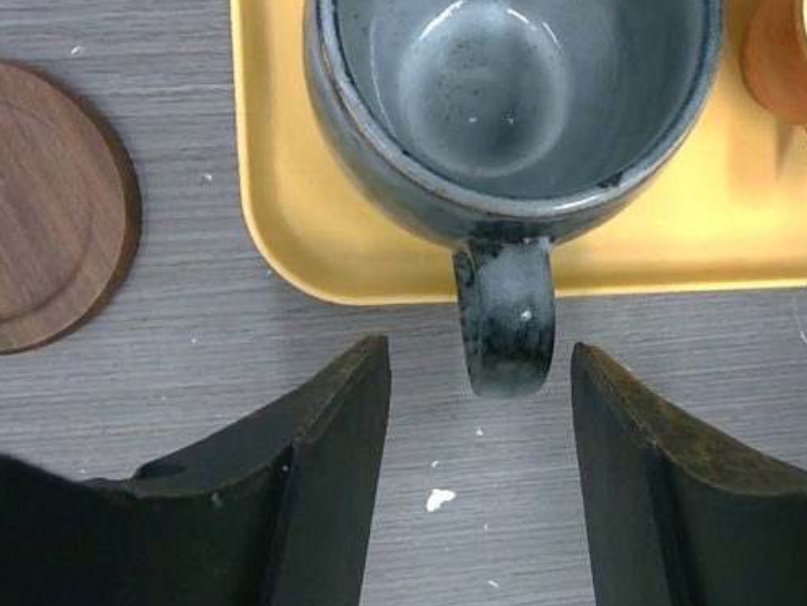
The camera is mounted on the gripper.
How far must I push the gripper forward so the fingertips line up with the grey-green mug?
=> 9.1 cm
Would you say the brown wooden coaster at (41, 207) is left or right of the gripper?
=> left
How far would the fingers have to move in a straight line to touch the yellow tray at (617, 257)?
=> 8.5 cm
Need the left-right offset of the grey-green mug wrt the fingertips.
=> right: 1.0 cm
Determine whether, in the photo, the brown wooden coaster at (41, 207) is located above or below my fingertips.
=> above
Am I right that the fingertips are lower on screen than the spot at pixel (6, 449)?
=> no
